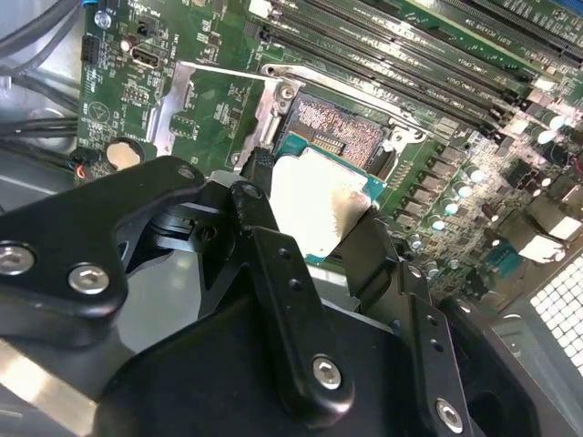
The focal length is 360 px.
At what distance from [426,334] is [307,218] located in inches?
2.87

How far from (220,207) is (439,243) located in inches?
7.95

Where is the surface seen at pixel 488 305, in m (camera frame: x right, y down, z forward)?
(0.144, 0.064, 0.260)

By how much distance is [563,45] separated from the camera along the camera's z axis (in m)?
0.179

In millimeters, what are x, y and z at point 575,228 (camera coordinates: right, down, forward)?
(173, 7, 217)

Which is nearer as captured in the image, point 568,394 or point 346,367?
point 346,367

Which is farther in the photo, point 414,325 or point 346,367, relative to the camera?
point 414,325

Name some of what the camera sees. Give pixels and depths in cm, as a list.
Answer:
- cpu cover (166, 104): 20.6 cm

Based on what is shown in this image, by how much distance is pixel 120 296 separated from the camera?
0.200ft

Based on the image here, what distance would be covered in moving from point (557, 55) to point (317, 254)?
6.30 inches

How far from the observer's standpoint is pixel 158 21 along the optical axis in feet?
0.597

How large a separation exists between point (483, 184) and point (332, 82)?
0.121 m

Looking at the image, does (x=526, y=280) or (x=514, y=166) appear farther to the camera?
(x=526, y=280)

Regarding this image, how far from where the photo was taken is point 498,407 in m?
0.089

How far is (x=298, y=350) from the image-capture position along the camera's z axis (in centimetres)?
6.3

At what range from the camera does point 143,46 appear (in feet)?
0.589

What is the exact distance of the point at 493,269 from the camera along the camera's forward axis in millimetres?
268

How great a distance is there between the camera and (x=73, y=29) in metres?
0.197
